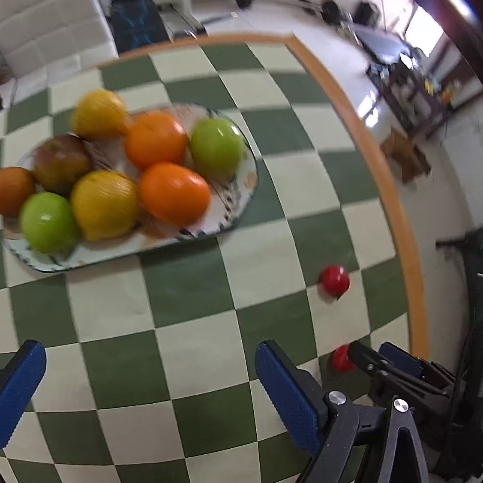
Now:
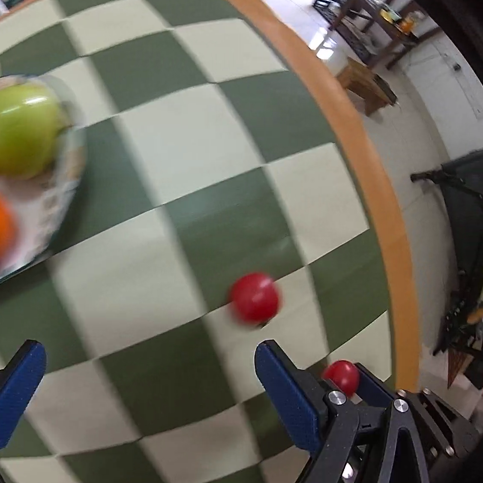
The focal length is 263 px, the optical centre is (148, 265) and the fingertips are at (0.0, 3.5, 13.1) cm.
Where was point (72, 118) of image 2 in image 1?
[249, 152]
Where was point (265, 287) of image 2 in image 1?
[343, 273]
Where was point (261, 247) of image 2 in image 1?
[337, 253]
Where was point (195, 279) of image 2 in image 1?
[300, 266]
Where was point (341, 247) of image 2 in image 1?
[379, 264]
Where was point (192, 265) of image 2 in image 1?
[299, 257]
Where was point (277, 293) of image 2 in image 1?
[348, 278]
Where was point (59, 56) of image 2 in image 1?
[218, 101]
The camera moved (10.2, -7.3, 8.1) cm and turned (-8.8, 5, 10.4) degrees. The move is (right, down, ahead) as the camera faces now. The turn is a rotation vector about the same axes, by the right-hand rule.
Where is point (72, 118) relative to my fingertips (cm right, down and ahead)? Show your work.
Match in image 1: (249, 152)
Lens distortion: too large to triangulate
Estimated depth ≈ 14.0 cm
Right of the camera ≈ -4.8 cm
Down from the camera ≈ -9.1 cm
From the fingertips = (right, down, depth) − fingertips = (-4.8, -9.1, 14.0) − (0.0, 3.5, 13.1) = (-4.8, -12.6, 0.9) cm
Between the fingers? no
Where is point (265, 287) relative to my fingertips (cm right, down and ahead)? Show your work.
Match in image 1: (343, 273)
Lens distortion: too large to triangulate
Estimated depth ≈ 14.3 cm
Right of the camera ≈ 6.8 cm
Down from the camera ≈ 1.3 cm
From the fingertips = (right, down, depth) − fingertips = (6.8, 1.3, 14.3) − (0.0, 3.5, 13.1) = (6.8, -2.2, 1.2) cm
Between the fingers? no
